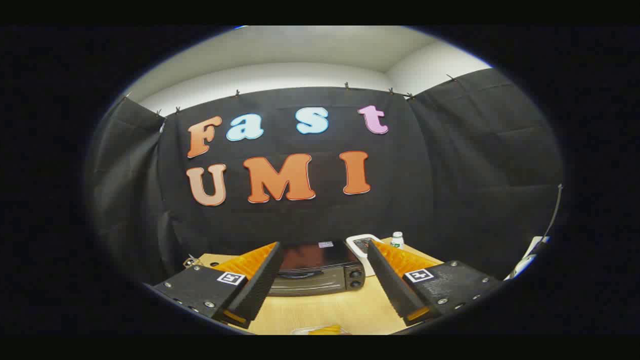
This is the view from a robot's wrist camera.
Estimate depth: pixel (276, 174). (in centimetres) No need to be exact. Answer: 86
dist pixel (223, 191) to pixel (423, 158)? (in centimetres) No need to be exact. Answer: 128
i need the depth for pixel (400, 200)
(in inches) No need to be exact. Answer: 37
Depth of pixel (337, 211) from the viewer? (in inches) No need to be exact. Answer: 35
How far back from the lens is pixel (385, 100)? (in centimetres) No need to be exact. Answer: 98
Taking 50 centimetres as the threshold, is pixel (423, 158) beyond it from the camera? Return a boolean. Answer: True
